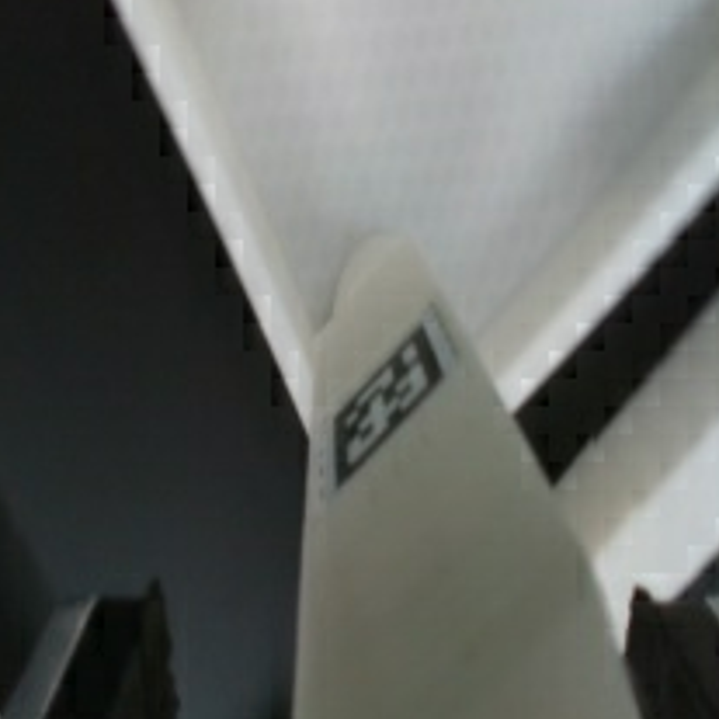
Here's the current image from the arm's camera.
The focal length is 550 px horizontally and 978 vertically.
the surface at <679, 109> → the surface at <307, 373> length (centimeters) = 12.3
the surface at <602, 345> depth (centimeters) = 18.1
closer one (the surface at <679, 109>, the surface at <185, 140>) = surface at <185, 140>
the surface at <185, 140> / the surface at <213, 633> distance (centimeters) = 9.9
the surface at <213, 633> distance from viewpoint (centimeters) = 19.3
